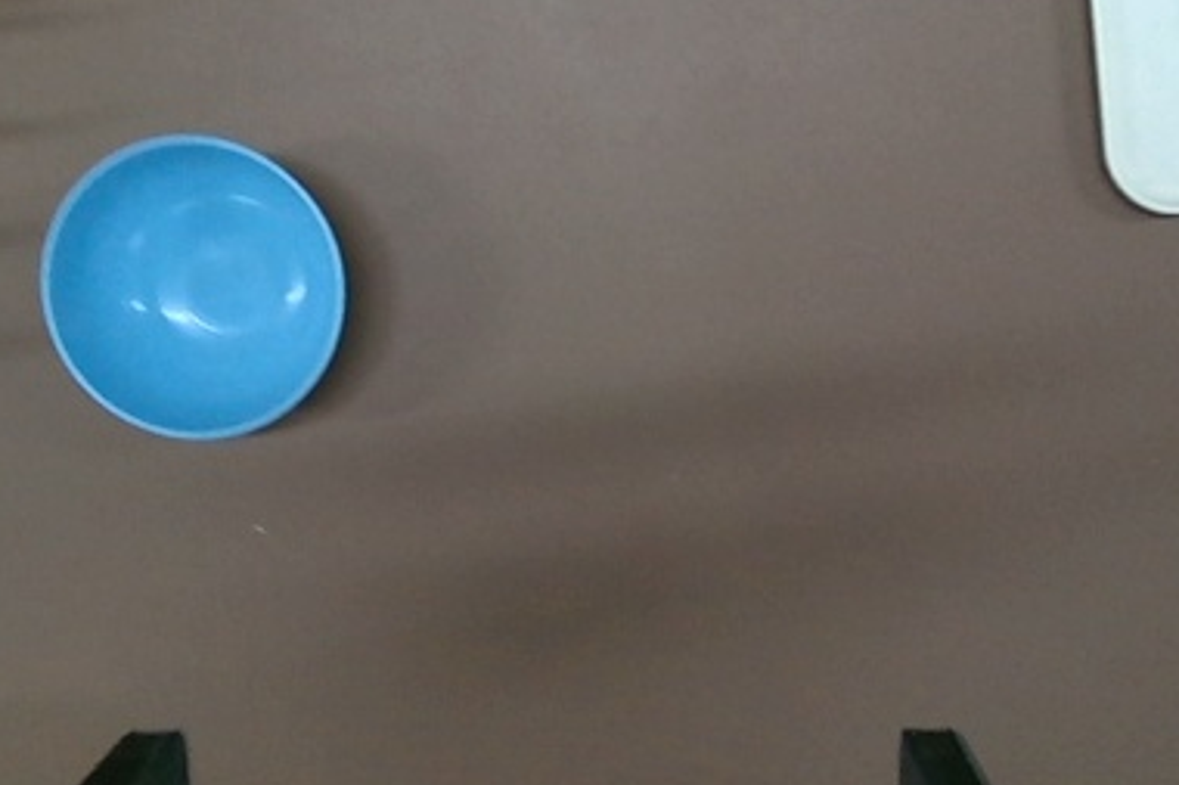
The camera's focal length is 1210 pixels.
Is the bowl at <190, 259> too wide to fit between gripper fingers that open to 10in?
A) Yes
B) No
B
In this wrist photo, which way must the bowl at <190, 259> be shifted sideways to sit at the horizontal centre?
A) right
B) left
A
